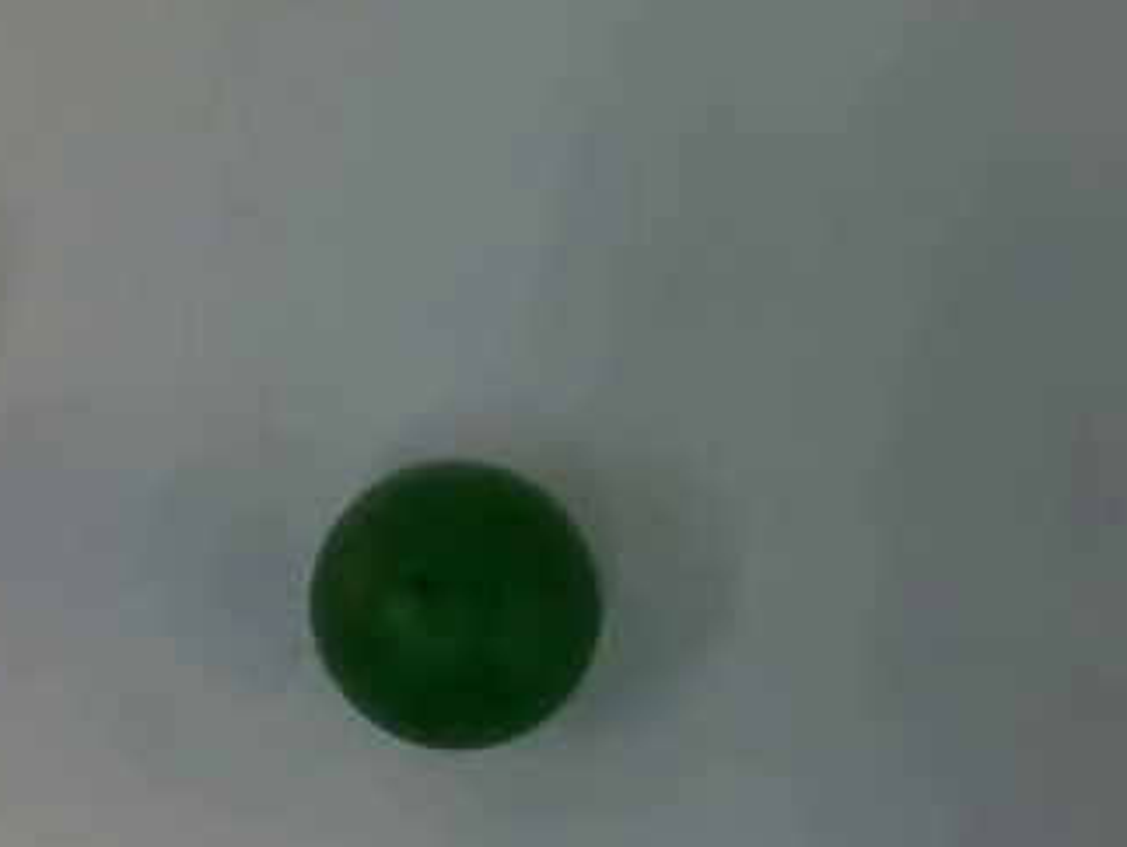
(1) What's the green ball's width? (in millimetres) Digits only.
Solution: 44
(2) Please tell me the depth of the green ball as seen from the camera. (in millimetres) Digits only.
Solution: 315
